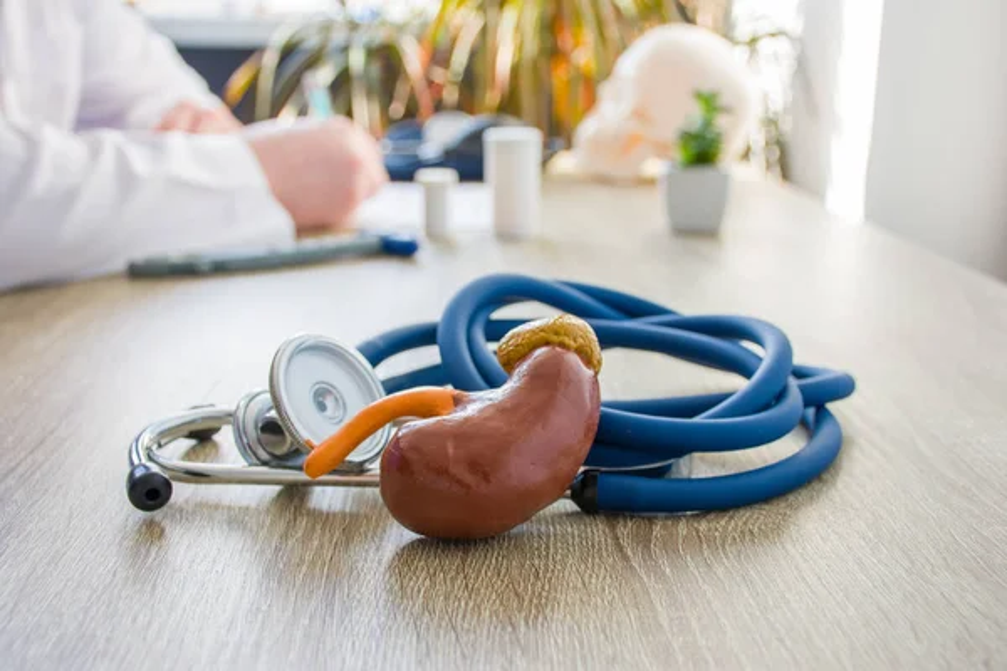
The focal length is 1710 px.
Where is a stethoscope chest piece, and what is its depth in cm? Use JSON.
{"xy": [311, 403], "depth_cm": 60.4}
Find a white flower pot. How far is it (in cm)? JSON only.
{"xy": [693, 197], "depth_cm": 103.1}
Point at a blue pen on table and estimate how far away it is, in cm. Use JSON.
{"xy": [274, 257], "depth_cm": 93.2}
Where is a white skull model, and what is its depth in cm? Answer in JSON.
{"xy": [663, 99], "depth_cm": 122.7}
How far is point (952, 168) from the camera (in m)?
1.257
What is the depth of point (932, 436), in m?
0.662
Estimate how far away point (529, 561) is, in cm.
57.7
